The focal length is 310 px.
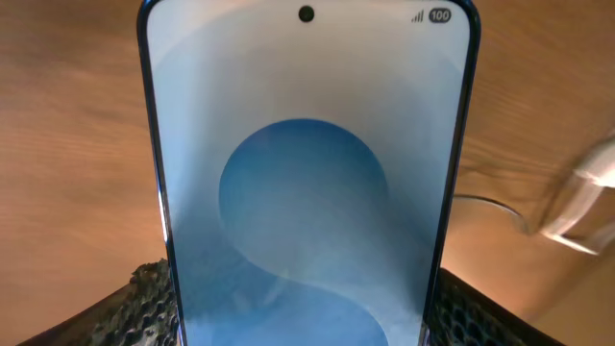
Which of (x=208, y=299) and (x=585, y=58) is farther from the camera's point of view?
(x=585, y=58)

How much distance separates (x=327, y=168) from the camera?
0.259 feet

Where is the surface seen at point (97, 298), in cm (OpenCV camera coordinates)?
(-14.4, 8.5, 21.1)

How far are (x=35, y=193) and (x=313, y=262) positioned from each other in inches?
6.13

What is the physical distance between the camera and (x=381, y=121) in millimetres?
75

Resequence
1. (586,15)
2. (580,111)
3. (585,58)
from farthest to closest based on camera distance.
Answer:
(580,111) > (585,58) > (586,15)

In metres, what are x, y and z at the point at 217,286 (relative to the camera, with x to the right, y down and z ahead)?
(-0.026, 0.032, 0.089)

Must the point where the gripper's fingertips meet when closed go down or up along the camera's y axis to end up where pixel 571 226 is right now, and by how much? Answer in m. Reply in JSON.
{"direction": "down", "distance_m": 0.043}

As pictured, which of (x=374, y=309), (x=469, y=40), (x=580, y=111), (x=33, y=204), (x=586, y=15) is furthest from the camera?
(x=580, y=111)

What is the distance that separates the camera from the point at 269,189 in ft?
0.26

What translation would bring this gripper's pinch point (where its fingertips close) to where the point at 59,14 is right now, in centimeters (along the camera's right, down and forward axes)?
(-9.5, -9.5, 2.4)

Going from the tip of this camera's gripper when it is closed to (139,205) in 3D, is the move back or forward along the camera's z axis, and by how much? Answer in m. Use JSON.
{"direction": "forward", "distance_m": 0.085}

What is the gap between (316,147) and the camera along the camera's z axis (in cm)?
7.7

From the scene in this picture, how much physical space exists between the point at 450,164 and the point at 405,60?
0.091 ft

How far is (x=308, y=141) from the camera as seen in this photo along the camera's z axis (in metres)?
0.08

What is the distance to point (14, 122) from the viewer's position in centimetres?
13.5

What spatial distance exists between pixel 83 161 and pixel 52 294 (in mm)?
104

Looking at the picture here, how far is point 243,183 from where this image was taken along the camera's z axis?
0.262 feet

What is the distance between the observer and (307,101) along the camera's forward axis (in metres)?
0.07

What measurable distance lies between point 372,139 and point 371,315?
0.171 ft

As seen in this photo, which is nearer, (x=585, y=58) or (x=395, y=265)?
(x=395, y=265)

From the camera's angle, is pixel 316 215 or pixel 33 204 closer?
pixel 316 215

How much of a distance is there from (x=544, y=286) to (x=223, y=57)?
2.446 ft

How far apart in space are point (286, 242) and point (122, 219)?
142mm

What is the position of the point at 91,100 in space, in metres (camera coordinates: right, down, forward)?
(-0.098, -0.033, 0.140)

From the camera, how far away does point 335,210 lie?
0.08 m

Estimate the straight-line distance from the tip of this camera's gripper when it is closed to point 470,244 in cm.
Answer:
33.7
